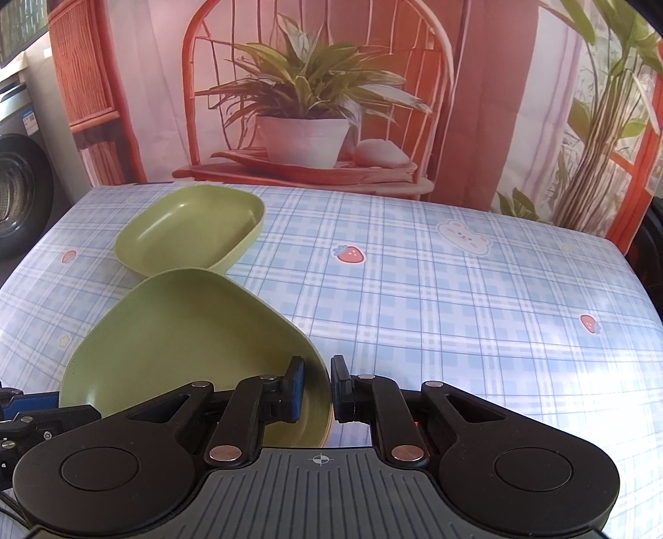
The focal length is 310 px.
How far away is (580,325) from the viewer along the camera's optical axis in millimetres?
228

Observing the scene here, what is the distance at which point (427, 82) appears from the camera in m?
0.342

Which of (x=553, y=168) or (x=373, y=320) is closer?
(x=373, y=320)

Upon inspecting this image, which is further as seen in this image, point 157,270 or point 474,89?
point 474,89

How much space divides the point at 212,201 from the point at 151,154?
28.6 centimetres

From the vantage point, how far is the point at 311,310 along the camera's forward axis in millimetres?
253

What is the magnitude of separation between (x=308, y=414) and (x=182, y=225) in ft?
0.918

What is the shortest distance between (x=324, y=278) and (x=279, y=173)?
0.287 meters

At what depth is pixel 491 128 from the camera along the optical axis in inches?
14.64

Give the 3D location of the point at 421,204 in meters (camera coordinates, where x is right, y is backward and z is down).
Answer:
(0.133, -0.372, -0.108)

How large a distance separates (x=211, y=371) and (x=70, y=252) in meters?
0.325

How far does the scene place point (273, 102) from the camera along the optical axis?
398mm

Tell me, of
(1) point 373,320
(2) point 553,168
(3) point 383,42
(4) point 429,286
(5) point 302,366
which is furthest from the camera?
(2) point 553,168

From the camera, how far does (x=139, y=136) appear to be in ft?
1.485

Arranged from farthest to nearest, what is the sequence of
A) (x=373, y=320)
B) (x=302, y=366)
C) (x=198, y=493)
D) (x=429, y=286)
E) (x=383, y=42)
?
(x=383, y=42), (x=429, y=286), (x=373, y=320), (x=302, y=366), (x=198, y=493)

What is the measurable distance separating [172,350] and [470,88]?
0.471 m

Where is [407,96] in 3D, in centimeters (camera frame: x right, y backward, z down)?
(12.8, -36.4, -27.1)

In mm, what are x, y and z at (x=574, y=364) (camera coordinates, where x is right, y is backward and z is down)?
(231, -201, 69)

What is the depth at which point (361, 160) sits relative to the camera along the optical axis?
0.455 metres

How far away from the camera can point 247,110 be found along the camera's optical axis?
413mm

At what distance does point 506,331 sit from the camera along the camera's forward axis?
0.231 m

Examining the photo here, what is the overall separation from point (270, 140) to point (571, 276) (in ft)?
1.540

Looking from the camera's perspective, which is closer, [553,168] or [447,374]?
[447,374]
